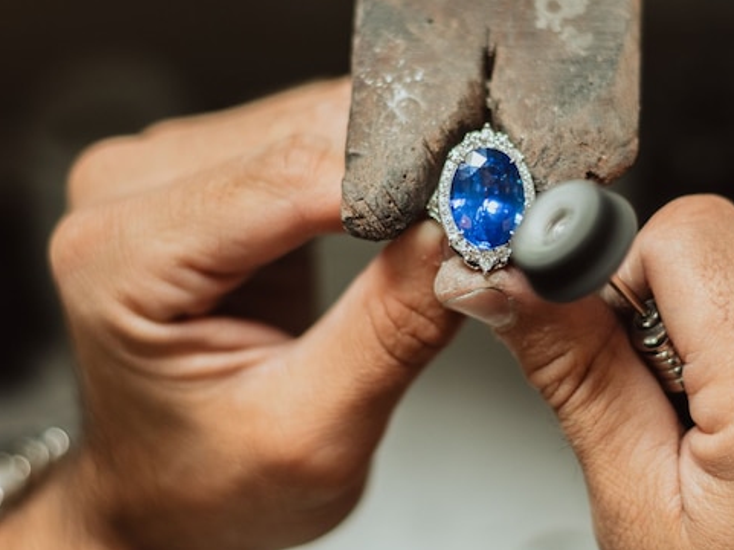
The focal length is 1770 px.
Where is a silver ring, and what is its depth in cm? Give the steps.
Position in the image: (482, 197)
Edge pixels: (476, 268), (489, 124)
Size in the image = sqrt((489 - 476)^2 + (268 - 124)^2) = 145 px
True size: about 2.6 cm
Distance = focal length * true size / size in the image = 1770 * 2.6 / 145 = 31.7 cm
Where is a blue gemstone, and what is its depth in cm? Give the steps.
Position in the image: (487, 197)
Edge pixels: (487, 147), (487, 248)
Size in the image = 248 - 147 = 101 px
True size: about 1.8 cm
Distance = focal length * true size / size in the image = 1770 * 1.8 / 101 = 31.5 cm
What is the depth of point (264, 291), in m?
0.424
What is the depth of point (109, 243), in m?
0.369
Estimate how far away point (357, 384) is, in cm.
35.4
